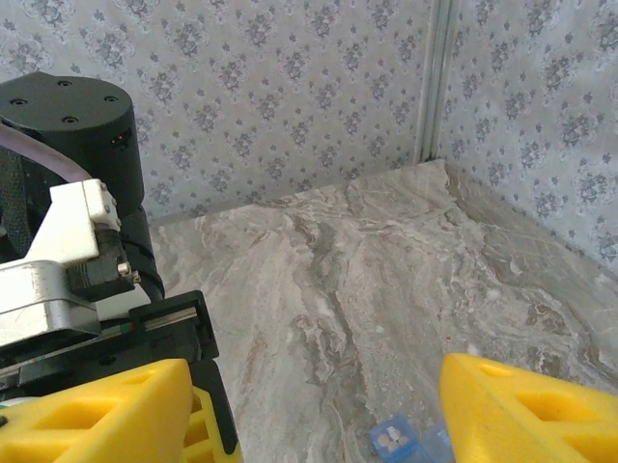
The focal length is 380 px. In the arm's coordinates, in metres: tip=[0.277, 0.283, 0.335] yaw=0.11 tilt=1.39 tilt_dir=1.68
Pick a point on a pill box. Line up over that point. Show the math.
Pill box: pixel (406, 439)
Spot straight below the gripper: below the picture
Error right in the picture: about 0.079 m
Error up in the picture: about 0.119 m
Picture right, in the arm's axes = (cos(yaw), sin(yaw)) = (cos(0.11), sin(0.11)) = (0.994, 0.110)
Picture up, in the arm's axes = (-sin(yaw), cos(yaw)) = (-0.110, 0.994)
Move = error right * picture right + error up * picture up = 0.079 * (0.994, 0.110) + 0.119 * (-0.110, 0.994) = (0.065, 0.127) m
New position = tip + move = (0.277, 0.283) + (0.065, 0.127) = (0.342, 0.410) m
Distance to move = sqrt(0.065^2 + 0.127^2) = 0.143 m
Already lined up (within 0.02 m)? 0.143 >= 0.02, so no
